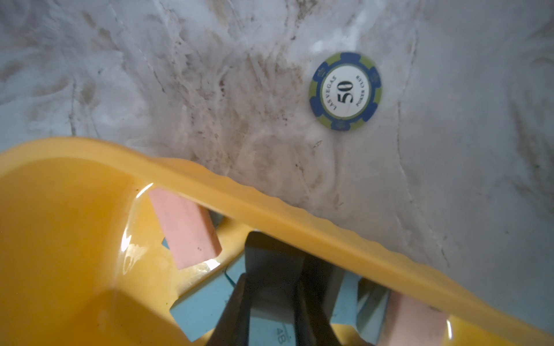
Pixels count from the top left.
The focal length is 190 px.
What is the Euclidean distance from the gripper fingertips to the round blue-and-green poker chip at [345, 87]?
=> I estimate 104 mm.
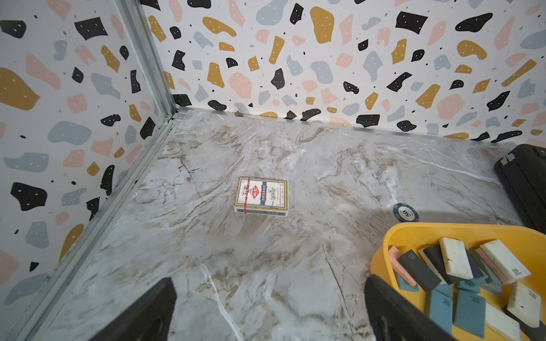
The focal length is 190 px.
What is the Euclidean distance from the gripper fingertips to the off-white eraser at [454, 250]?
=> I estimate 289 mm.
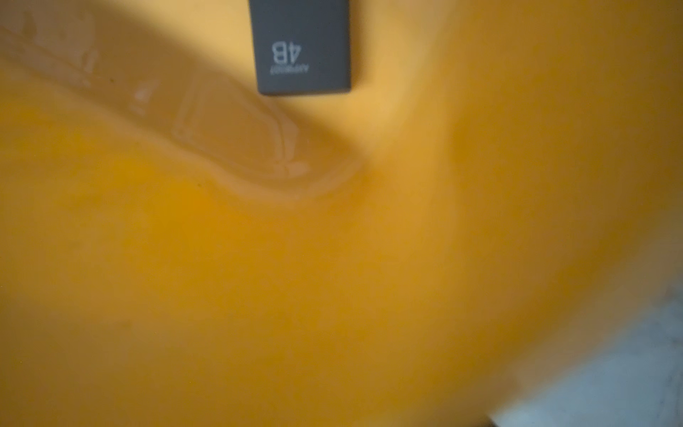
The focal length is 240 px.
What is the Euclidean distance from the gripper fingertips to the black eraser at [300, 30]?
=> I estimate 99 mm.
